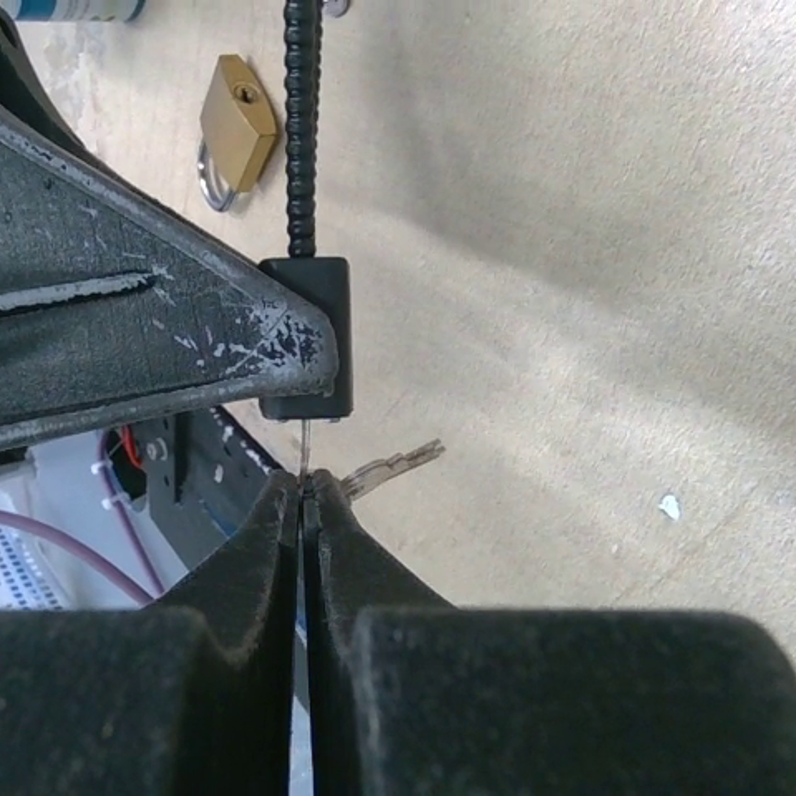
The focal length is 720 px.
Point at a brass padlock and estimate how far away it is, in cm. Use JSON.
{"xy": [239, 115], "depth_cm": 24.6}
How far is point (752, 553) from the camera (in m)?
0.151
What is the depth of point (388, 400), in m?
0.242
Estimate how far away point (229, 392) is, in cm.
12.8
